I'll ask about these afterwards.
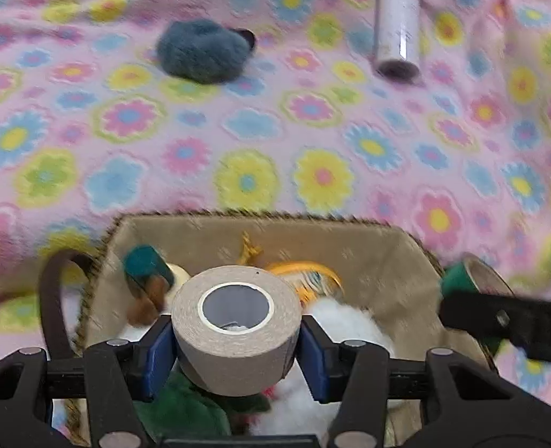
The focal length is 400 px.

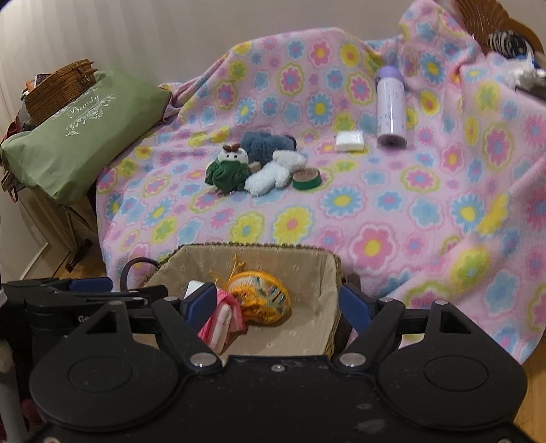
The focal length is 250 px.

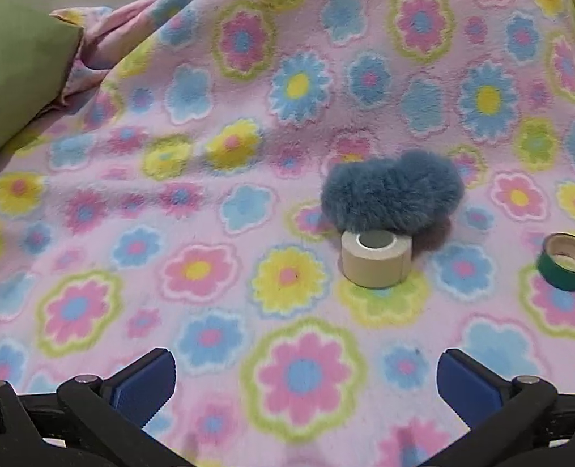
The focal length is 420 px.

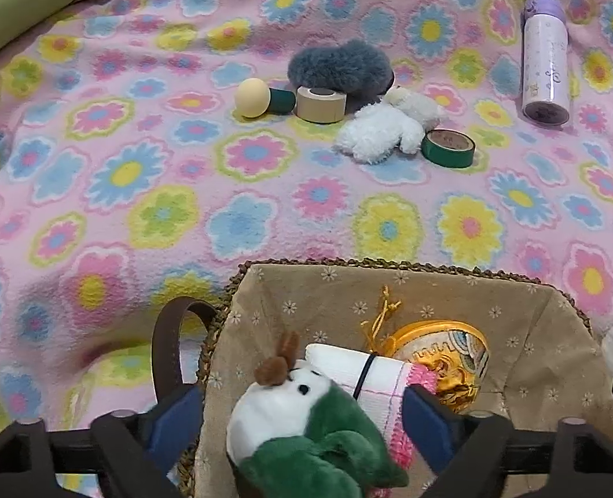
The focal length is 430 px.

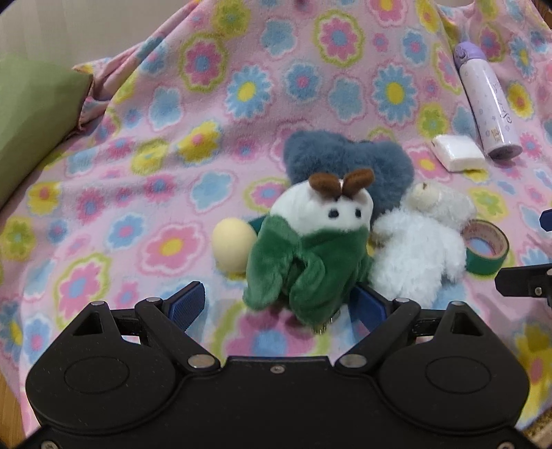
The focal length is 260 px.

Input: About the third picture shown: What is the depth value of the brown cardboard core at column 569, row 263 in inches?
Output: Approximately 10.5 inches.
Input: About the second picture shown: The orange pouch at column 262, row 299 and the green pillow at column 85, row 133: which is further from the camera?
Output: The green pillow.
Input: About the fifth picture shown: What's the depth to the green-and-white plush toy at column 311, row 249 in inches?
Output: Approximately 4.9 inches.
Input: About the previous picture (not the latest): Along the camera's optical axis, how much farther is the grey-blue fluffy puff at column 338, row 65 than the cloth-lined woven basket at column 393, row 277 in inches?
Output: Approximately 4.7 inches.
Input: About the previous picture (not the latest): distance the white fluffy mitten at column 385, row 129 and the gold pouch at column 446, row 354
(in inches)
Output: Approximately 8.3 inches.
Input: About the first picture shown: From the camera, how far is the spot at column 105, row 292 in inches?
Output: Approximately 8.7 inches.
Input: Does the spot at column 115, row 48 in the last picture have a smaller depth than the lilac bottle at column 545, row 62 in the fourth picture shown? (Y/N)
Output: Y.
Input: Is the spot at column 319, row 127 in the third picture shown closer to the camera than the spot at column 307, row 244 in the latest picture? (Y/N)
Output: N.
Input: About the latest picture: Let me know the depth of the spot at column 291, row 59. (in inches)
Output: Approximately 10.7 inches.
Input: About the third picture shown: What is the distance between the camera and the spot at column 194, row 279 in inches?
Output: Approximately 11.9 inches.
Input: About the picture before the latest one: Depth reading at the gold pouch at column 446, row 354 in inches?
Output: Approximately 9.5 inches.
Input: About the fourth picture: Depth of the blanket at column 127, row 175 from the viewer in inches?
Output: Approximately 13.0 inches.
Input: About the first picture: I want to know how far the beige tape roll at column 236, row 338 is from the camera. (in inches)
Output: Approximately 4.9 inches.
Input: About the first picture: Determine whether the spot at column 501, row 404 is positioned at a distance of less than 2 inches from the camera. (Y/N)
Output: N.
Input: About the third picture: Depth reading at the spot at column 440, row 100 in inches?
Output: Approximately 15.0 inches.
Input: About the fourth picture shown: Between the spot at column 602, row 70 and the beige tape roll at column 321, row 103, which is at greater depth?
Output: The spot at column 602, row 70.
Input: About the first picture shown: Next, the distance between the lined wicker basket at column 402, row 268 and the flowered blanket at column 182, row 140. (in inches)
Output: Approximately 8.1 inches.
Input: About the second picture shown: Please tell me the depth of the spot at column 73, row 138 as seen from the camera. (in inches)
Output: Approximately 17.4 inches.
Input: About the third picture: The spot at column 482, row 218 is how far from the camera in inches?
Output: Approximately 13.1 inches.
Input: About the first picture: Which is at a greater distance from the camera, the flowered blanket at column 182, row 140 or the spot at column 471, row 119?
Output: The spot at column 471, row 119.
